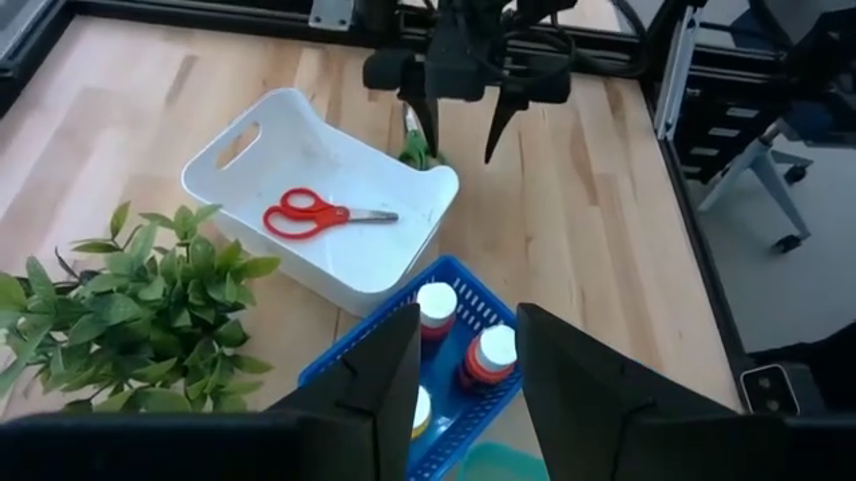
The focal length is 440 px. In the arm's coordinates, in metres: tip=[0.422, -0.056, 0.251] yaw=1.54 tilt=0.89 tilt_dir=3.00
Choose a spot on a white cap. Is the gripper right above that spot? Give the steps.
White cap: at (495, 353)
Spot straight below the gripper: (403, 440)
Offset right in the picture ≈ 0.051 m
Offset up in the picture ≈ 0.041 m
Picture right, in the arm's axes = (cos(yaw), sin(yaw)) = (cos(1.54), sin(1.54)) = (0.031, 1.000)
Picture up, in the arm's axes = (-sin(yaw), cos(yaw)) = (-1.000, 0.031)
Move = offset right * picture right + offset up * picture up = 0.051 * (0.031, 1.000) + 0.041 * (-1.000, 0.031) = (-0.039, 0.052) m
Target = tip + move = (0.422, -0.056) + (-0.039, 0.052) = (0.383, -0.004) m
Distance to move = sqrt((-0.039)^2 + 0.052^2) = 0.065 m
Lined up (within 0.02 m)? 0.065 >= 0.02, so no
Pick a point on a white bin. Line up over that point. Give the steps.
White bin: at (352, 262)
Spot straight below the gripper: (403, 440)
Offset right in the picture ≈ -0.052 m
Offset up in the picture ≈ 0.148 m
Picture right, in the arm's axes = (cos(yaw), sin(yaw)) = (cos(1.54), sin(1.54)) = (0.031, 1.000)
Picture up, in the arm's axes = (-sin(yaw), cos(yaw)) = (-1.000, 0.031)
Move = offset right * picture right + offset up * picture up = -0.052 * (0.031, 1.000) + 0.148 * (-1.000, 0.031) = (-0.150, -0.047) m
Target = tip + move = (0.422, -0.056) + (-0.150, -0.047) = (0.272, -0.103) m
Distance to move = sqrt((-0.150)^2 + (-0.047)^2) = 0.157 m
Lined up before moving (within 0.02 m)? 0.157 >= 0.02, so no
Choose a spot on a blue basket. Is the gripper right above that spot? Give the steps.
Blue basket: at (462, 406)
Spot straight below the gripper: (403, 440)
Offset right in the picture ≈ 0.046 m
Offset up in the picture ≈ 0.025 m
Picture right, in the arm's axes = (cos(yaw), sin(yaw)) = (cos(1.54), sin(1.54)) = (0.031, 1.000)
Picture up, in the arm's axes = (-sin(yaw), cos(yaw)) = (-1.000, 0.031)
Move = offset right * picture right + offset up * picture up = 0.046 * (0.031, 1.000) + 0.025 * (-1.000, 0.031) = (-0.024, 0.047) m
Target = tip + move = (0.422, -0.056) + (-0.024, 0.047) = (0.398, -0.009) m
Distance to move = sqrt((-0.024)^2 + 0.047^2) = 0.053 m
Lined up (within 0.02 m)? 0.053 >= 0.02, so no
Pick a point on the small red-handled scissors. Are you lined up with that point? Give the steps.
Small red-handled scissors: at (328, 214)
Spot straight below the gripper: (403, 440)
Offset right in the picture ≈ -0.078 m
Offset up in the picture ≈ 0.193 m
Picture right, in the arm's axes = (cos(yaw), sin(yaw)) = (cos(1.54), sin(1.54)) = (0.031, 1.000)
Picture up, in the arm's axes = (-sin(yaw), cos(yaw)) = (-1.000, 0.031)
Move = offset right * picture right + offset up * picture up = -0.078 * (0.031, 1.000) + 0.193 * (-1.000, 0.031) = (-0.195, -0.072) m
Target = tip + move = (0.422, -0.056) + (-0.195, -0.072) = (0.227, -0.128) m
Distance to move = sqrt((-0.195)^2 + (-0.072)^2) = 0.208 m
Lined up (within 0.02 m)? 0.208 >= 0.02, so no
